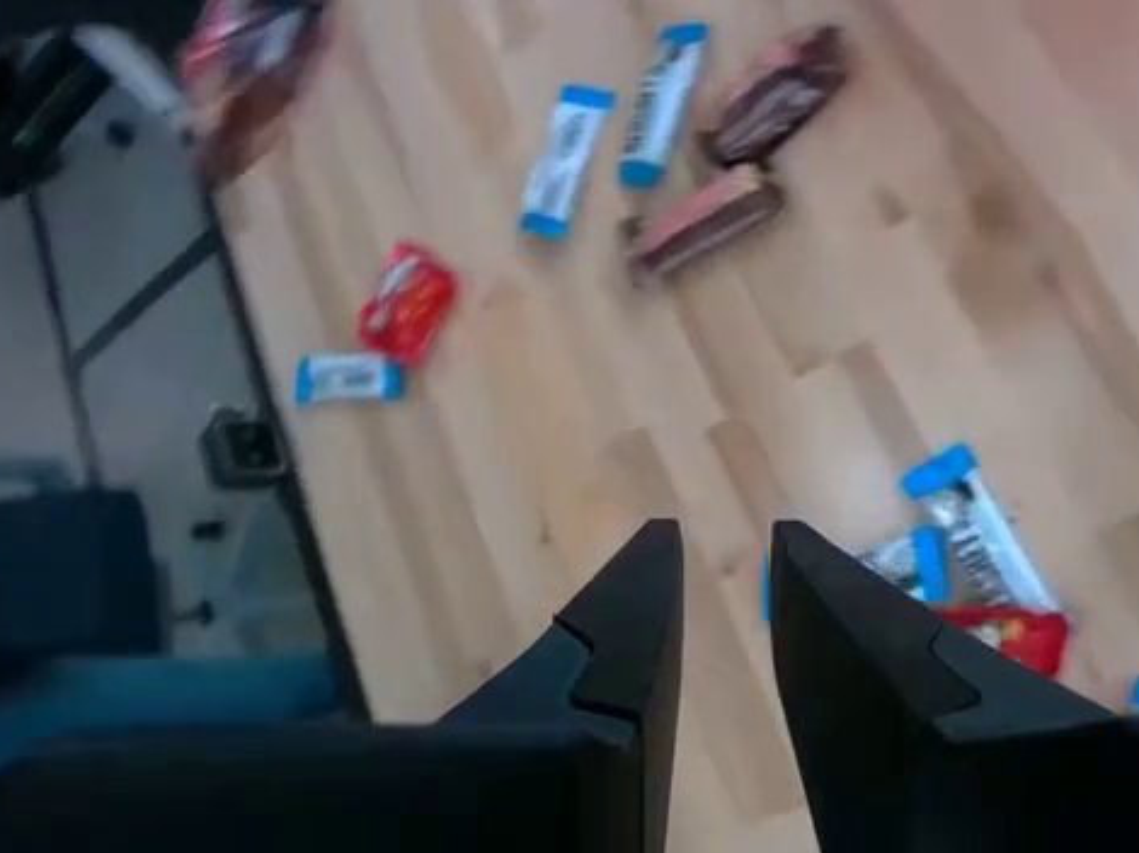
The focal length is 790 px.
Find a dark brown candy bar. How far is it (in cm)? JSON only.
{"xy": [786, 86], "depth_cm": 40.6}
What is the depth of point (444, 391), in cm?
52.2
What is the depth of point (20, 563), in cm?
129.2
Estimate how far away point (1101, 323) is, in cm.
35.1
